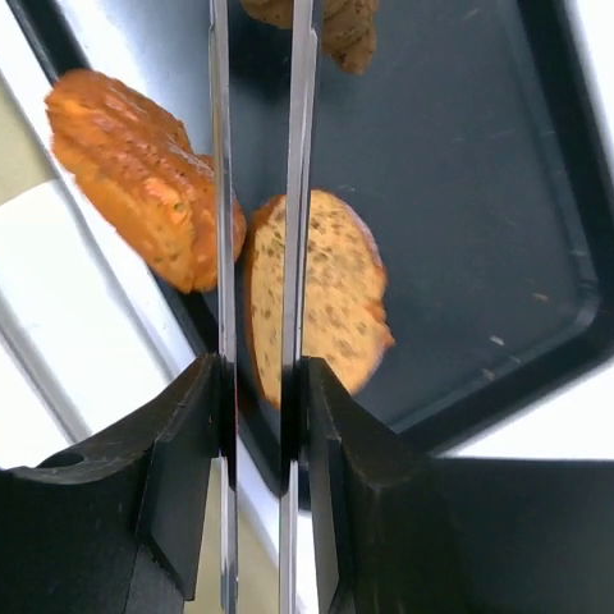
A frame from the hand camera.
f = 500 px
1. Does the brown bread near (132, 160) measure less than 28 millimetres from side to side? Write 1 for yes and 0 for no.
0
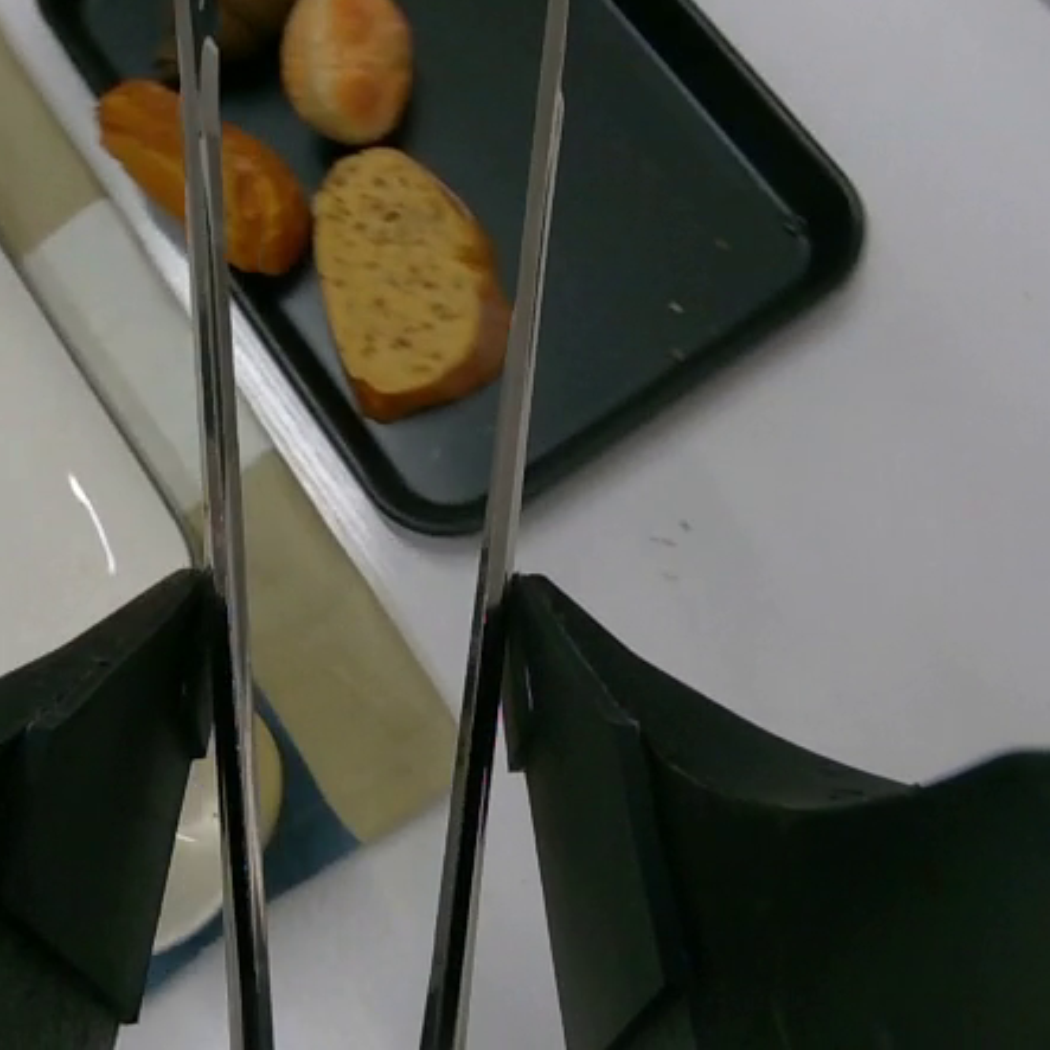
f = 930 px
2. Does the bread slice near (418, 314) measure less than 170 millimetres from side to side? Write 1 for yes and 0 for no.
1
